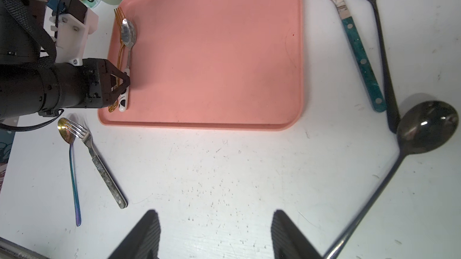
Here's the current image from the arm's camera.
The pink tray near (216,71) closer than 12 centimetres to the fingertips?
No
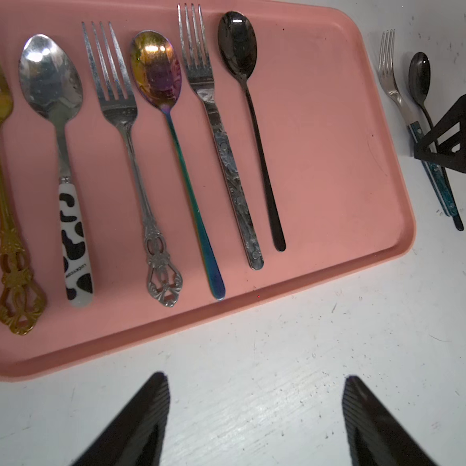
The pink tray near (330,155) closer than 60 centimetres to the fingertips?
Yes
